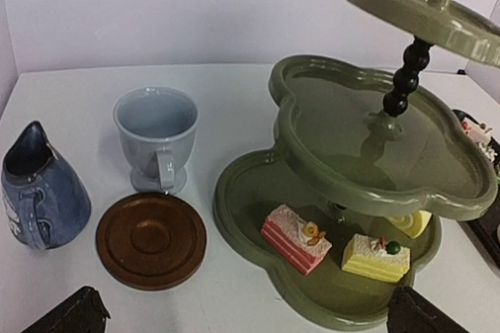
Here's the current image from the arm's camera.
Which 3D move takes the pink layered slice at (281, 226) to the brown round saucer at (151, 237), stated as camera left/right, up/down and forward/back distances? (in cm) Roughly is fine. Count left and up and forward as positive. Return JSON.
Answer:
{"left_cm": 13, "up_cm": -1, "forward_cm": 0}
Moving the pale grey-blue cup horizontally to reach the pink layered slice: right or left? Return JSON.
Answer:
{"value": "right"}
